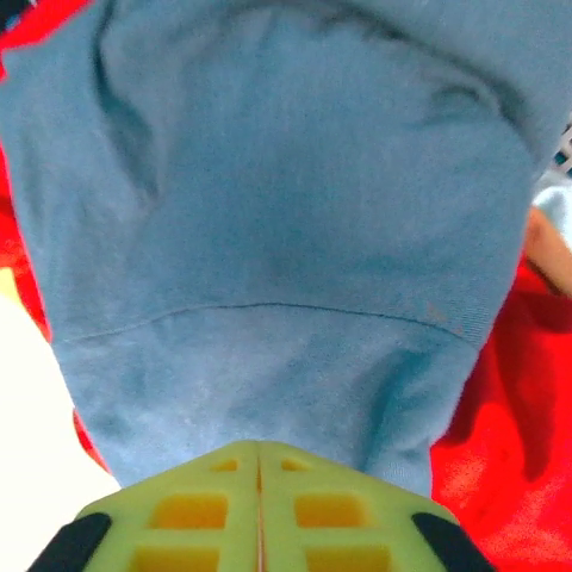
Along the horizontal axis, is the gripper to the left of the red t-shirt near 536,442? Return a boolean.
True
The blue t-shirt near 274,203 doesn't move. Which way, right or left, does the red t-shirt near 536,442 need to travel in the image to reach it?
Left
Quick one: in the image, is the blue t-shirt near 274,203 down or up from the red t-shirt near 536,442?
Up
Is it true that advancing the gripper 2.1 in would make its fingertips undershoot the blue t-shirt near 274,203? Return a boolean.
True
